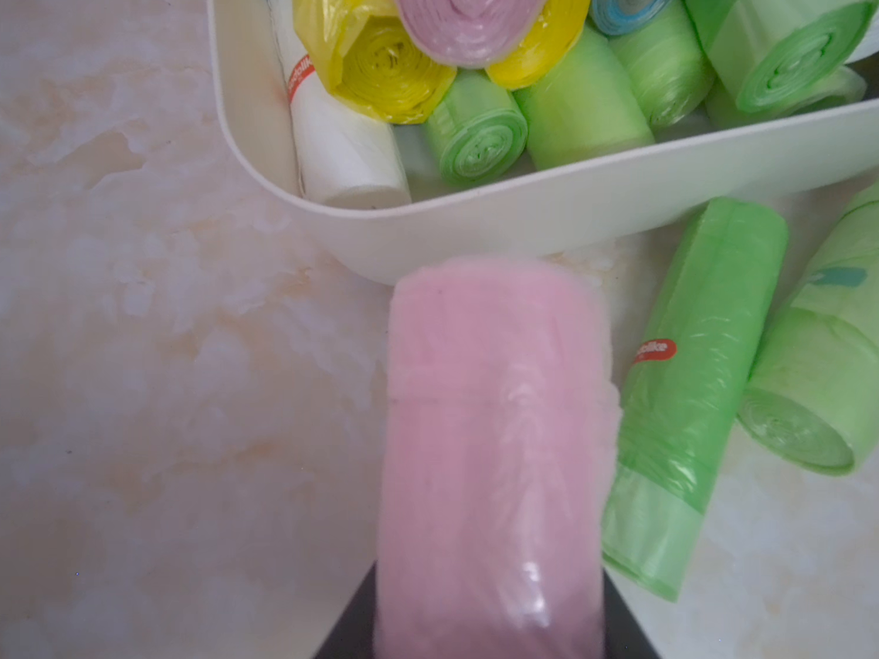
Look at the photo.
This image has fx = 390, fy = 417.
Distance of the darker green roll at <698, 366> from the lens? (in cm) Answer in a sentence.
The darker green roll at <698, 366> has a depth from the camera of 14.6 centimetres.

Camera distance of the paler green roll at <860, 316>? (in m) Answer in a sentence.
Along the camera's viewing axis, the paler green roll at <860, 316> is 0.145 metres out.

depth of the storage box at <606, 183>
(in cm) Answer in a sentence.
The range from the camera to the storage box at <606, 183> is 13.5 centimetres.

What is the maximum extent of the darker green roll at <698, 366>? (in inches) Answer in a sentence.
Measured end to end, the darker green roll at <698, 366> is approximately 5.6 inches.

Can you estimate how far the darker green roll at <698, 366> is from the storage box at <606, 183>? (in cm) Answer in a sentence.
Going straight from the storage box at <606, 183> to the darker green roll at <698, 366> covers 7.2 centimetres.

